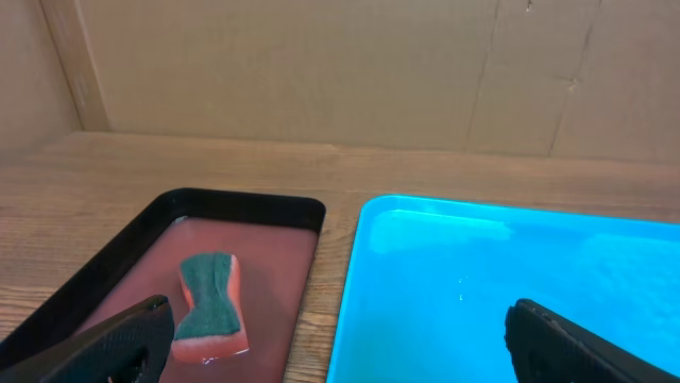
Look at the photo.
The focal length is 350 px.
Next, the distance between the spot at (564, 172) and the spot at (52, 187).
(A) 256.3 centimetres (B) 42.2 centimetres (C) 77.0 centimetres (D) 140.5 centimetres
C
How long would a straight line from the spot at (588, 287) to the spot at (187, 42) be?
(A) 66.5 centimetres (B) 32.1 centimetres
A
does the spot at (588, 287) sit closer to the lens than the spot at (515, 67) does
(A) No (B) Yes
B
Report the point-to-point distance between the spot at (515, 67) and the spot at (186, 327).
(A) 58.2 centimetres (B) 123.8 centimetres
A
So is the spot at (564, 172) further from the camera than 20 centimetres, would you say?
(A) No (B) Yes
B
Which one is less deep in the scene, the spot at (187, 42) or the spot at (186, 327)?
(A) the spot at (187, 42) (B) the spot at (186, 327)
B
Compute the depth of the spot at (33, 160) in camera coordinates.
(A) 118.9 centimetres (B) 81.0 centimetres (C) 55.2 centimetres
C
What's the distance to the spot at (52, 187) from the camera position?
(A) 47.8 centimetres (B) 77.5 centimetres (C) 125.8 centimetres (D) 204.1 centimetres
A
